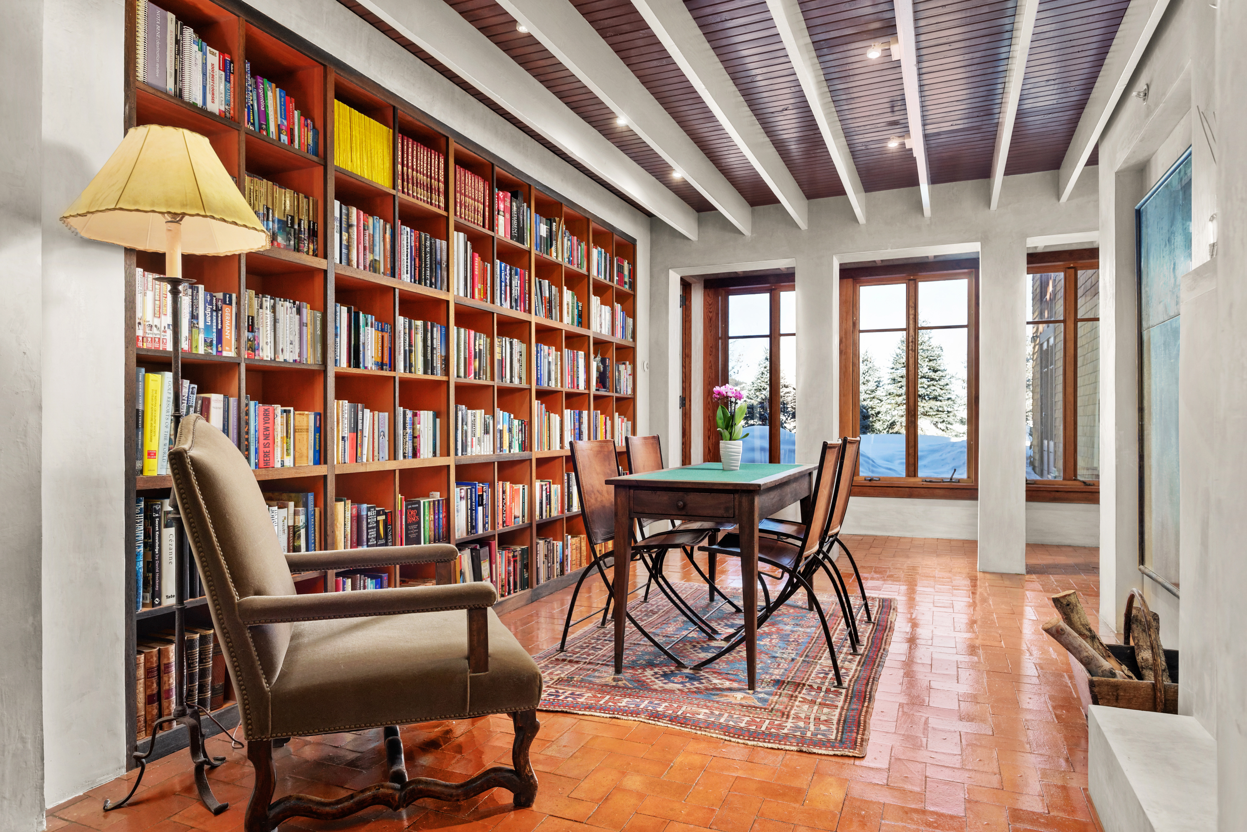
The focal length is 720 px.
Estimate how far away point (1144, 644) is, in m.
2.520
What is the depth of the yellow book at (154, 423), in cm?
244.7
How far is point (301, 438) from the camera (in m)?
3.088
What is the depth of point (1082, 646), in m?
2.463
